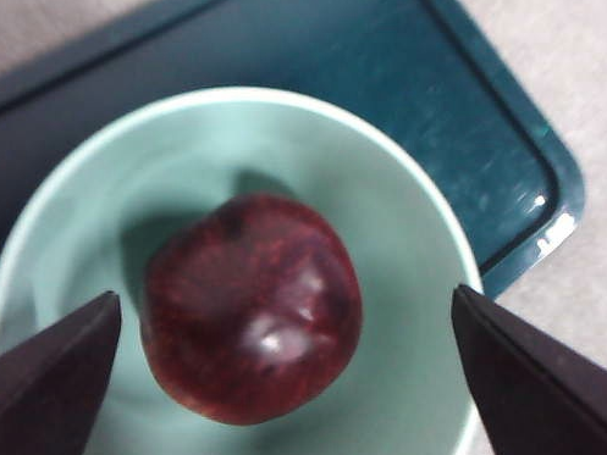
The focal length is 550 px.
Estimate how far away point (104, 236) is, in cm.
16.9
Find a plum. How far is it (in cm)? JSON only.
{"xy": [252, 309], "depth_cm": 13.7}
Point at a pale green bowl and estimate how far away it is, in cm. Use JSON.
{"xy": [402, 231], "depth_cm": 16.5}
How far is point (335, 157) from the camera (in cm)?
16.7
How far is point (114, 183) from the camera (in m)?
0.158
